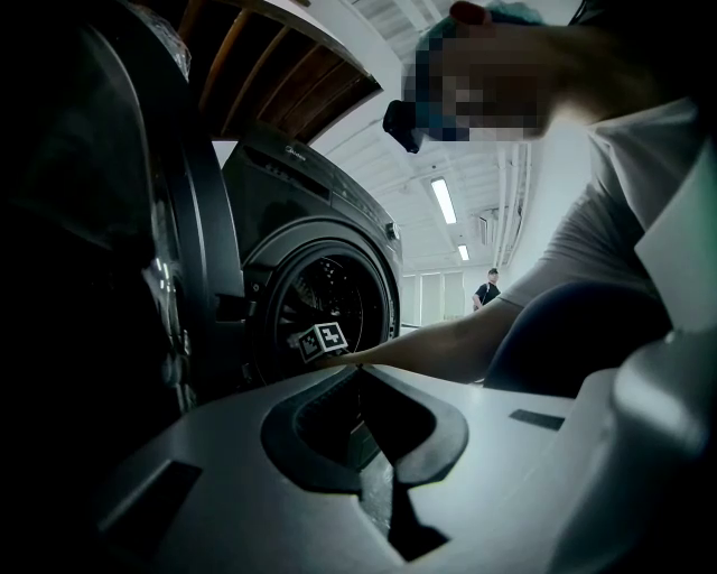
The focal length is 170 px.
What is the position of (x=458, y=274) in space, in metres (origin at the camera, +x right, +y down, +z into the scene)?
(3.327, -0.276, 4.977)

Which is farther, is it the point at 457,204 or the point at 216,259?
the point at 457,204

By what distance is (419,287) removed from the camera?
18.052ft

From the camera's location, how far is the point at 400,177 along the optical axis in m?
2.35

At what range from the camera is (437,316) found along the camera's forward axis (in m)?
5.04

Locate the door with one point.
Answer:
[167,279]

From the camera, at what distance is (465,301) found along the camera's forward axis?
15.483 ft

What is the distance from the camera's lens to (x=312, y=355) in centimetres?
34.5

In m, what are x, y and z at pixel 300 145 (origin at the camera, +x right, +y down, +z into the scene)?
(-0.116, -0.291, 0.291)

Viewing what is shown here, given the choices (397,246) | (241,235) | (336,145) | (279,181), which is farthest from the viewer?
(336,145)

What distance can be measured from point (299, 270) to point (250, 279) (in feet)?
0.28

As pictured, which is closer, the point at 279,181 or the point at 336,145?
the point at 279,181

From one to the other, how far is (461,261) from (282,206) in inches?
230.77

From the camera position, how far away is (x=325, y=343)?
34.3 centimetres

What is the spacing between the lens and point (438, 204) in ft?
8.59

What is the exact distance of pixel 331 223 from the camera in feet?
1.12

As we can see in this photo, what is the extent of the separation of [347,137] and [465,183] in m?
1.94

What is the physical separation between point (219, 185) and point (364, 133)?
2038 millimetres

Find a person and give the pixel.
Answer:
(489, 289)
